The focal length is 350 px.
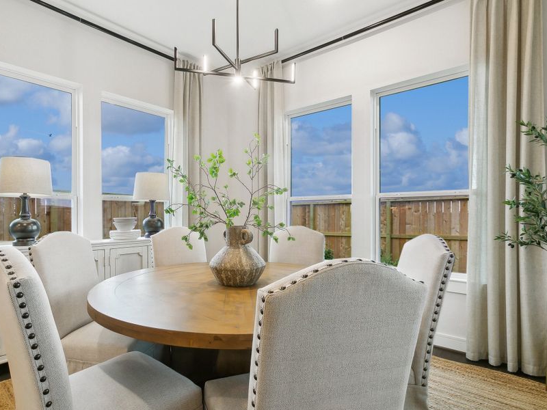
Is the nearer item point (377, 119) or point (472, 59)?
point (472, 59)

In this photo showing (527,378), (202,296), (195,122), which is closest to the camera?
(202,296)

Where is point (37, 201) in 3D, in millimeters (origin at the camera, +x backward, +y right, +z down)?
(-2876, -2065, -27)

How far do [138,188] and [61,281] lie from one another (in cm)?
163

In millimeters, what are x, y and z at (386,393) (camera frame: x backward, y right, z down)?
(-898, 280, 474)

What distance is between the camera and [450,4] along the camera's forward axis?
9.76ft

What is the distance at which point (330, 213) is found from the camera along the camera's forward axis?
3.82 m

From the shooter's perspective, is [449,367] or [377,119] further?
[377,119]

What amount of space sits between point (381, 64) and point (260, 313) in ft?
10.5

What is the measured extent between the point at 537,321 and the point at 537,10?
7.06 feet

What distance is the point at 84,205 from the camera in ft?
10.2

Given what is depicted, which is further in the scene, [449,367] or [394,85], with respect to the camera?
[394,85]

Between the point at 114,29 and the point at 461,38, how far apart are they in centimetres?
310

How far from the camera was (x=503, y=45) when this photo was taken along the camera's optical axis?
2736 mm

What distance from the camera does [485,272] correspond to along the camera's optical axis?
2774 millimetres

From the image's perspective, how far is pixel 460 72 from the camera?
307 centimetres

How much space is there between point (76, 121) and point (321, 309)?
3.27m

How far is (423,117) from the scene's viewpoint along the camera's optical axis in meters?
3.34

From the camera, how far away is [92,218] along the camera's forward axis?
10.4 feet

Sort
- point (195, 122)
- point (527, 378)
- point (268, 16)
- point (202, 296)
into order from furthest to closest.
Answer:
point (195, 122) → point (268, 16) → point (527, 378) → point (202, 296)

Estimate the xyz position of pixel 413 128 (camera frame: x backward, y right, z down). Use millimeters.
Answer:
(-3390, 1301, -717)

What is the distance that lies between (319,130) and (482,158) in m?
1.64

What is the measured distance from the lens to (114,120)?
11.5ft
